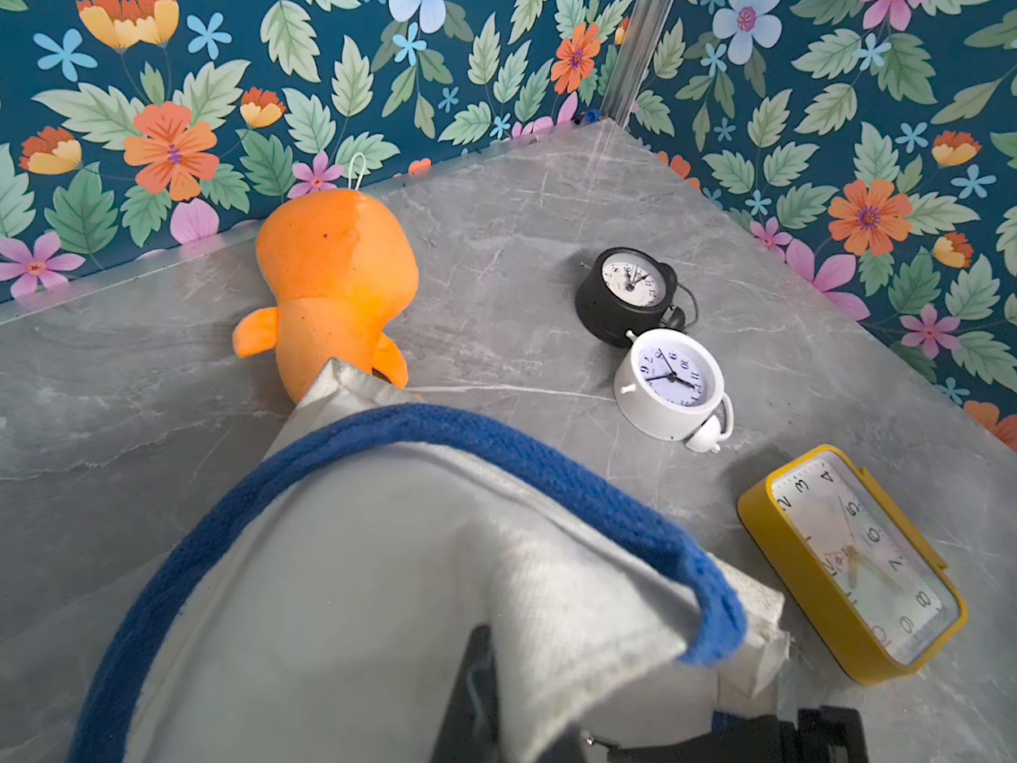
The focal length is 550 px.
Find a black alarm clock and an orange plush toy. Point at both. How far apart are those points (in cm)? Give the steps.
Black alarm clock: at (627, 289), depth: about 50.3 cm
Orange plush toy: at (334, 255), depth: about 40.4 cm
Gap in the image plane: about 23.7 cm
Depth gap = 50.3 - 40.4 = 9.9 cm
Total distance = sqrt(gap in the image plane^2 + depth gap^2) = sqrt(23.7^2 + 9.9^2) = 25.7 cm
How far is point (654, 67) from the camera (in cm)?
73.4
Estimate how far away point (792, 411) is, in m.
0.530
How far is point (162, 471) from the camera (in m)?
0.377
